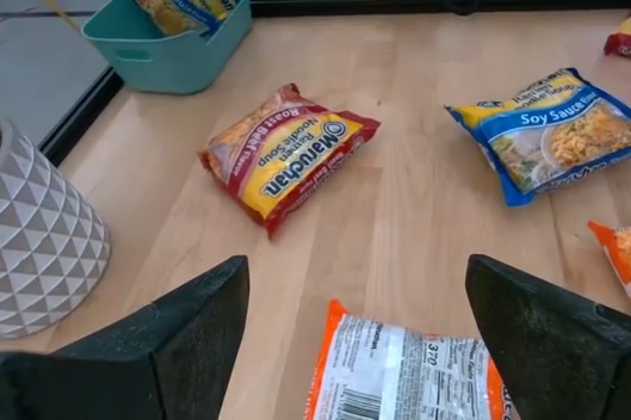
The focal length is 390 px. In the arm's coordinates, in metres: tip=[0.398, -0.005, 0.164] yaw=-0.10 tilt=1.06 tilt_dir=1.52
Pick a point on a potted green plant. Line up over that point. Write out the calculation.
Potted green plant: pixel (25, 234)
Where the gripper would land: (369, 402)
Offset right in the image ~ -0.214 m
Offset up in the image ~ 0.093 m
Image right, in the arm's axes = (cos(yaw), sin(yaw)) = (cos(-0.10), sin(-0.10)) = (0.995, -0.100)
Image up, in the arm's axes = (-sin(yaw), cos(yaw)) = (0.100, 0.995)
Move = offset right * image right + offset up * image up = -0.214 * (0.995, -0.100) + 0.093 * (0.100, 0.995) = (-0.204, 0.114) m
Target = tip + move = (0.398, -0.005) + (-0.204, 0.114) = (0.194, 0.109) m
Distance to move = sqrt((-0.204)**2 + 0.114**2) = 0.234 m
Lined up to begin with (within 0.02 m)? 0.234 >= 0.02, so no
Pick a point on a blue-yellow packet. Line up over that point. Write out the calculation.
Blue-yellow packet: pixel (563, 131)
Where the gripper would land: (369, 402)
Offset right in the image ~ 0.166 m
Offset up in the image ~ 0.185 m
Image right, in the arm's axes = (cos(yaw), sin(yaw)) = (cos(-0.10), sin(-0.10)) = (0.995, -0.100)
Image up, in the arm's axes = (-sin(yaw), cos(yaw)) = (0.100, 0.995)
Move = offset right * image right + offset up * image up = 0.166 * (0.995, -0.100) + 0.185 * (0.100, 0.995) = (0.184, 0.167) m
Target = tip + move = (0.398, -0.005) + (0.184, 0.167) = (0.582, 0.162) m
Distance to move = sqrt(0.184**2 + 0.167**2) = 0.248 m
Lined up to begin with (within 0.02 m)? 0.248 >= 0.02, so no
